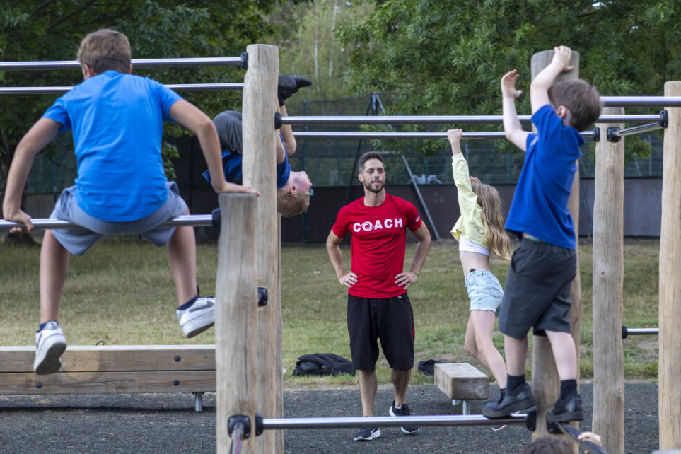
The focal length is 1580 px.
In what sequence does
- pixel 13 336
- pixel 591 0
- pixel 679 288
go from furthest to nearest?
pixel 591 0
pixel 13 336
pixel 679 288

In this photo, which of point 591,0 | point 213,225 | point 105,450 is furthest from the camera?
point 591,0

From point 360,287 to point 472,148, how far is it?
14.6 m

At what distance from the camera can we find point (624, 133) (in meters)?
8.52

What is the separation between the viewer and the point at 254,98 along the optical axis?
637 cm

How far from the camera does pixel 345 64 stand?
7212 centimetres

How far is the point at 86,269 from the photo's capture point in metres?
30.9

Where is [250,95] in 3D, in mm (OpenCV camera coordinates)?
(-363, -534, 6375)

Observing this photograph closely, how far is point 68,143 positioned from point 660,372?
93.7 ft

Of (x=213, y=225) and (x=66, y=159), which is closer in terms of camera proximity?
(x=213, y=225)

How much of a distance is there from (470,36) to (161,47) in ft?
16.0

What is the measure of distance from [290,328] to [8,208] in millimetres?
13663

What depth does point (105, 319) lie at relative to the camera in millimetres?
19802

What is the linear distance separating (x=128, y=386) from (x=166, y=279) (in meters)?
16.4

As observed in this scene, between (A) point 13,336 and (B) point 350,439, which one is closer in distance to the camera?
(B) point 350,439

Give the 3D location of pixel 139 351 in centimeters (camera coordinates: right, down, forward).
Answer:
(-150, 93, 1179)

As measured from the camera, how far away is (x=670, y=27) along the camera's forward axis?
19.2m

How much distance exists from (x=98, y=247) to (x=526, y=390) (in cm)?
3416

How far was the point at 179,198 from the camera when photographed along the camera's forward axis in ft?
18.4

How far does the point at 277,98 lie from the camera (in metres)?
6.68

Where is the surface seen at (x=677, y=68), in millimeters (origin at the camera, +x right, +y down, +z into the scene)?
(4370, -2052, 20445)

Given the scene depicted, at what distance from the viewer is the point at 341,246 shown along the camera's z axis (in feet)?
128

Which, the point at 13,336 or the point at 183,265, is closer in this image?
the point at 183,265
